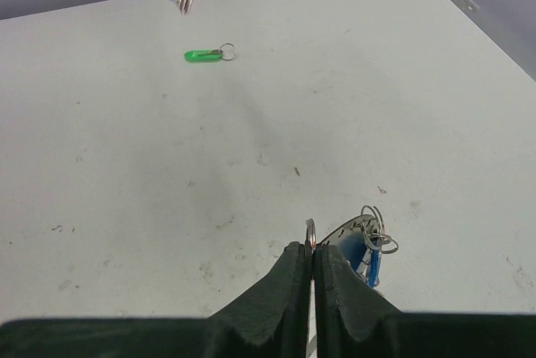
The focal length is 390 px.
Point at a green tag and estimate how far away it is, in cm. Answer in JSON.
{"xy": [194, 55], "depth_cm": 50.3}
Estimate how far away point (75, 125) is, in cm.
43.7
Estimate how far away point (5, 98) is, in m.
0.453
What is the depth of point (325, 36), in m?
0.548
